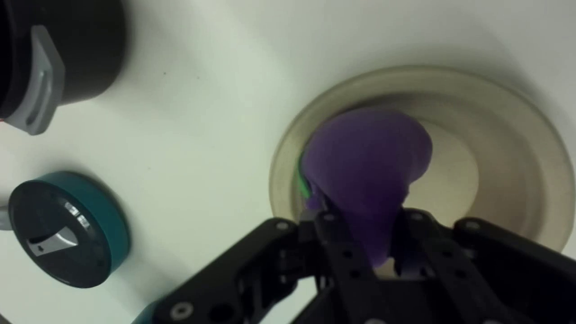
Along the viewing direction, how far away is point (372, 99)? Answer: about 17.6 cm
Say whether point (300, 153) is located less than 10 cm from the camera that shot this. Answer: no
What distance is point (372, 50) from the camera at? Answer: about 19.2 cm
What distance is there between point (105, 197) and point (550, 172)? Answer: about 31.8 cm
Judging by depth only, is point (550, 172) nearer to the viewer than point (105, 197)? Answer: yes
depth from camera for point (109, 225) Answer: about 28.4 cm
